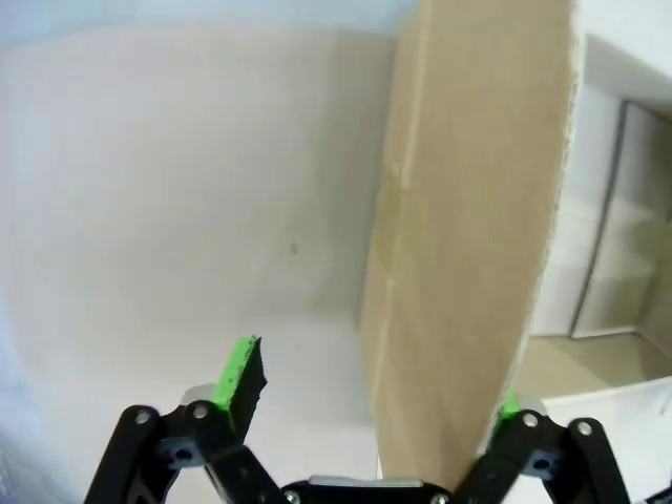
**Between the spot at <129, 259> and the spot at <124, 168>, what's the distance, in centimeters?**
7.8

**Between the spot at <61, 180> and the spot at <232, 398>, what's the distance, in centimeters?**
28.4

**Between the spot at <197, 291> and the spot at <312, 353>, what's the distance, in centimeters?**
11.3

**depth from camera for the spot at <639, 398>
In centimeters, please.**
25.2

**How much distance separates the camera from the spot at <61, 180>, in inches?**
10.4

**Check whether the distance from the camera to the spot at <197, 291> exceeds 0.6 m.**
No.

